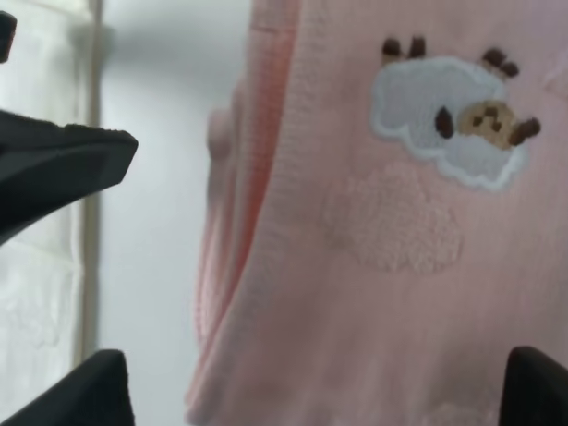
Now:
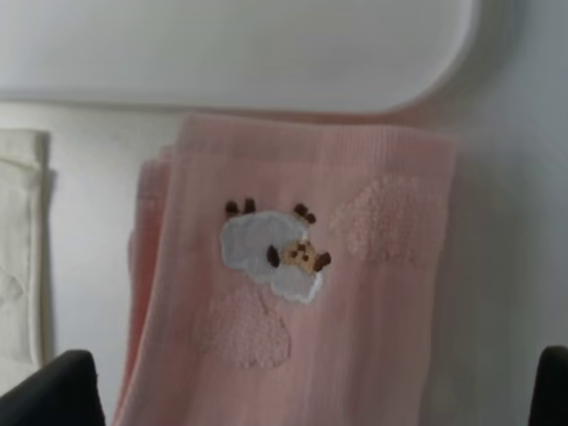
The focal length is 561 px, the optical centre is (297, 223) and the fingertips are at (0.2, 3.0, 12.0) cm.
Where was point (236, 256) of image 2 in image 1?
[392, 119]
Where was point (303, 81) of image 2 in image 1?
out of view
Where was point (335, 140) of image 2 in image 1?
out of view
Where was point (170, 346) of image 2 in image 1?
[294, 234]
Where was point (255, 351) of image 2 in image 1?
[408, 249]
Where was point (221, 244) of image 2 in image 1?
[372, 100]
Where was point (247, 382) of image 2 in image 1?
[394, 288]
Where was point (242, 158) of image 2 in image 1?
out of view
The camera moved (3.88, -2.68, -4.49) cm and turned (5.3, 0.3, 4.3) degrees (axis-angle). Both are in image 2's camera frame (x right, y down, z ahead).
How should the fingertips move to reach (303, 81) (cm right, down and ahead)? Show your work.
Match in image 1: out of view, so can't triangulate
Depth ≈ 22.5 cm
Right of the camera = (x - centre x) · depth / focal length = (303 - 297) · 22.5 / 561 = 0.2 cm
Down from the camera = (y - centre y) · depth / focal length = (81 - 223) · 22.5 / 561 = -5.7 cm
Offset = (right, down, depth) - fingertips = (0.2, -5.7, 22.5) - (0.2, 3.0, 12.0) = (0.0, -8.7, 10.5) cm
Between the fingers? no
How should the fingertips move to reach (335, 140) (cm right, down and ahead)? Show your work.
Match in image 1: out of view, so can't triangulate
Depth ≈ 17.6 cm
Right of the camera = (x - centre x) · depth / focal length = (335 - 297) · 17.6 / 561 = 1.2 cm
Down from the camera = (y - centre y) · depth / focal length = (140 - 223) · 17.6 / 561 = -2.6 cm
Offset = (right, down, depth) - fingertips = (1.2, -2.6, 17.6) - (0.2, 3.0, 12.0) = (1.0, -5.6, 5.6) cm
Between the fingers? no
